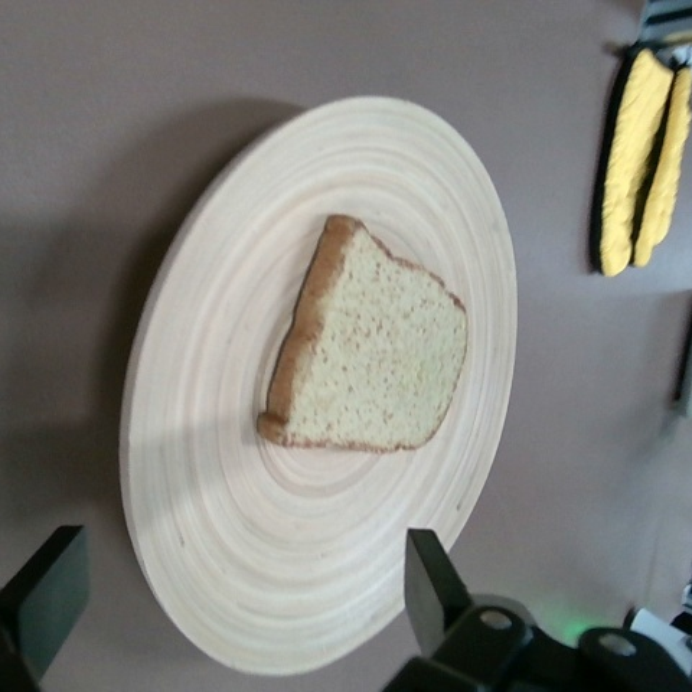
Need the left-right offset of the bread seen at (371,356) wrt the fingertips. Round it.
Right by 6 centimeters.
by how far is the bread seen at (371,356) above or below the gripper axis in the wrist cam image
Round it.
Up by 5 centimeters.
Distance from the jaw tips to the plate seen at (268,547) along the approach axis? Round it.
13 centimeters.
fingertips to the bread seen at (371,356), forward component along the gripper's axis only? Round it.
15 centimeters.
